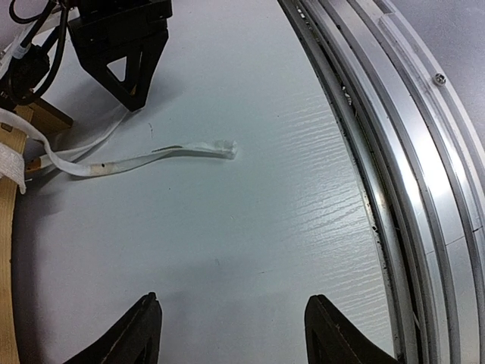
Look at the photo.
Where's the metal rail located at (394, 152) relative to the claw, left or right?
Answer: right
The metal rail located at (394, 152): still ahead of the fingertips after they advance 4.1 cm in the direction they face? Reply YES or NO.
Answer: YES
